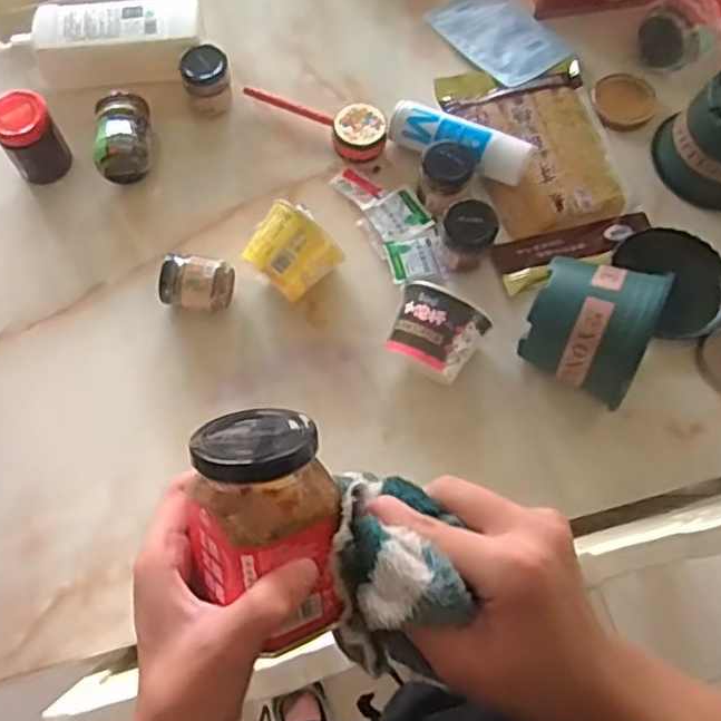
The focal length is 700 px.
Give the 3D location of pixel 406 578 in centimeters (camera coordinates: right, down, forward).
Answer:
(1.8, 8.9, 29.7)

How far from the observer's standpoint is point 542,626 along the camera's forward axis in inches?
11.81

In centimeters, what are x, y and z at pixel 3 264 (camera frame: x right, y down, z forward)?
(-41.1, -11.0, 76.6)

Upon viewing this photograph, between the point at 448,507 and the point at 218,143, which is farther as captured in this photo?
the point at 218,143

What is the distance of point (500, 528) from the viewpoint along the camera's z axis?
318 mm

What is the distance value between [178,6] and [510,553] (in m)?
0.773

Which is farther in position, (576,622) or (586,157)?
(586,157)

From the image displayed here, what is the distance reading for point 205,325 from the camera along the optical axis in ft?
2.482

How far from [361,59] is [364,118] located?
149 mm

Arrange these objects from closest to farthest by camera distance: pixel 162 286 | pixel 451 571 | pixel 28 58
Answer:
pixel 451 571 → pixel 162 286 → pixel 28 58

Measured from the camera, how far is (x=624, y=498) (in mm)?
735

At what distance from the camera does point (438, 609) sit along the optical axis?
296 millimetres

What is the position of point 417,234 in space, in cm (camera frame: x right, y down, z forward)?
(6.5, -14.6, 80.9)

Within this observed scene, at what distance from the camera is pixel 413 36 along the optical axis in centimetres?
88.9

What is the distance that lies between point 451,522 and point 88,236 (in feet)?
2.057

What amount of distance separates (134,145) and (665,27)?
2.141 ft

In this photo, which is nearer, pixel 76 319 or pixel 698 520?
pixel 698 520

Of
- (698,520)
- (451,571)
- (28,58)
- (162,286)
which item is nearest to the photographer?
(451,571)

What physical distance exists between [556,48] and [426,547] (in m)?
0.773

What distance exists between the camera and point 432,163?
76.5cm

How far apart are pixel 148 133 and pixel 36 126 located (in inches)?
5.01

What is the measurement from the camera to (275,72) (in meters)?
0.880

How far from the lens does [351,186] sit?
2.702ft
